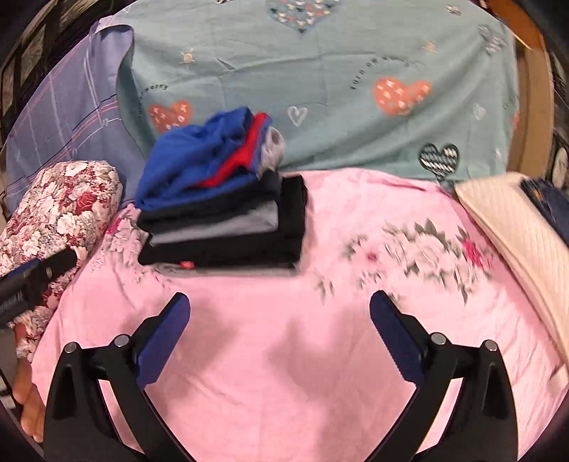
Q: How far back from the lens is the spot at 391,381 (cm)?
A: 19.6 centimetres.
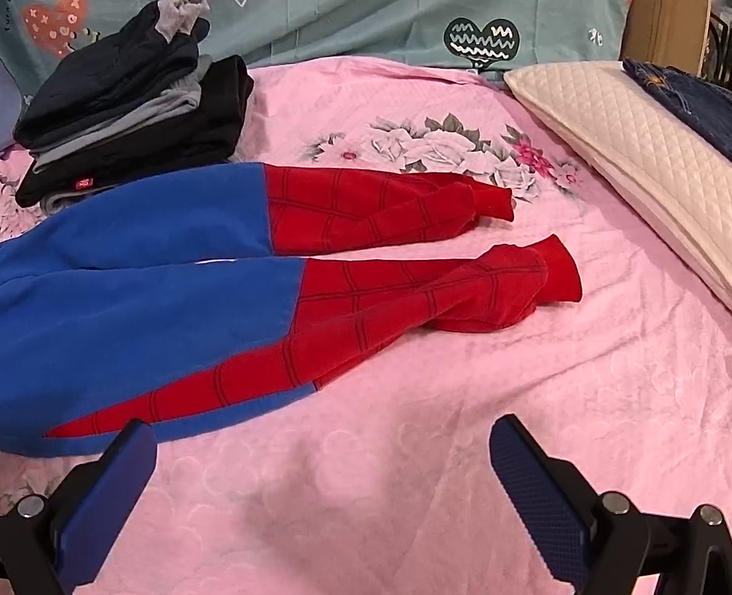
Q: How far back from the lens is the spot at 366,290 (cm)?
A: 29.6 centimetres.
